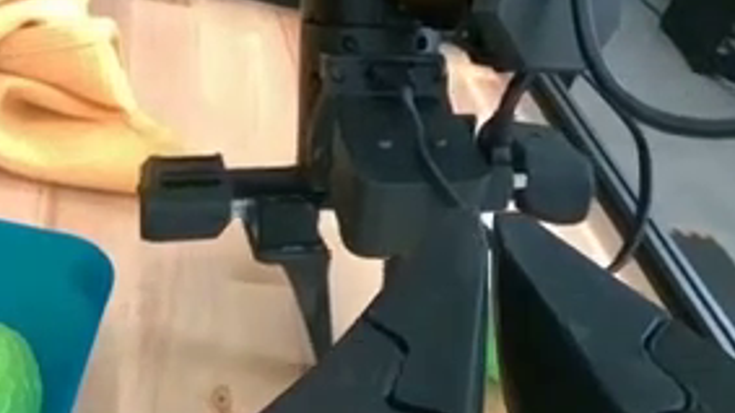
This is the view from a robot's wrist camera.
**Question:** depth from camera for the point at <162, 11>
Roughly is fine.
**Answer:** About 57 cm from the camera.

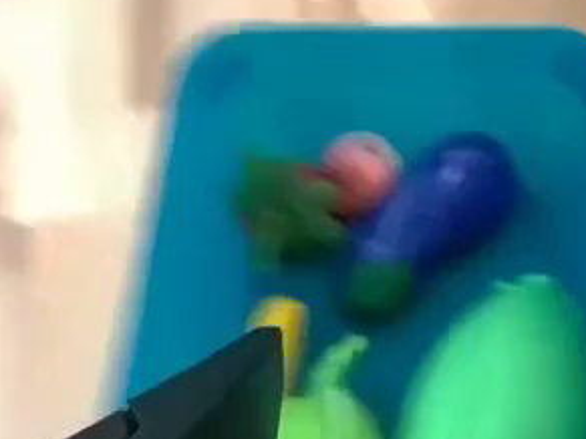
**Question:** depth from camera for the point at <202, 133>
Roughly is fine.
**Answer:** About 20 cm from the camera.

